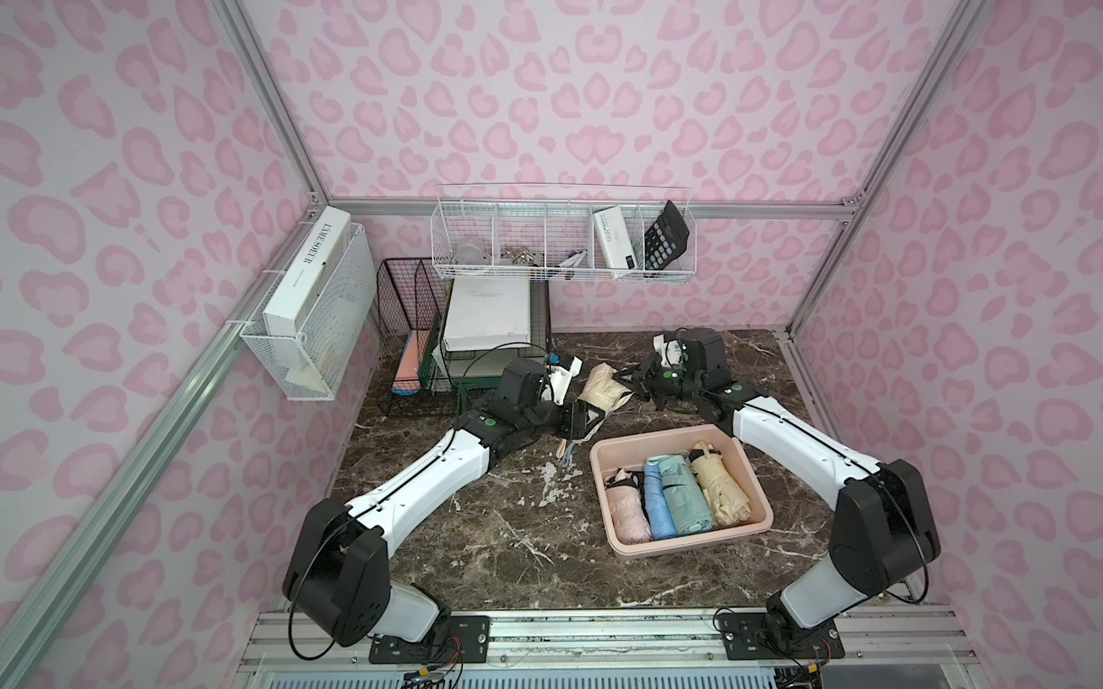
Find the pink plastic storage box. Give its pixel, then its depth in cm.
(670, 488), 82.4 cm
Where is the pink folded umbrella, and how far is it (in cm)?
(631, 516), 81.6 cm
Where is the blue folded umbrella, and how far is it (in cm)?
(662, 526), 79.3 cm
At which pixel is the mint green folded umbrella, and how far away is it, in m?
(689, 511), 0.768 m
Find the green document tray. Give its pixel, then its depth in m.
(470, 370), 0.696 m
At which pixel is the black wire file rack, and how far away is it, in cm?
(426, 362), 107.6 cm
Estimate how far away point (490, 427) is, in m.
0.605
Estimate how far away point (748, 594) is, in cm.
79.8
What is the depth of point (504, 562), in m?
0.837
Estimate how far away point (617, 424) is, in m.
1.036
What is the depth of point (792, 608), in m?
0.637
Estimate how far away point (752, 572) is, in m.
0.821
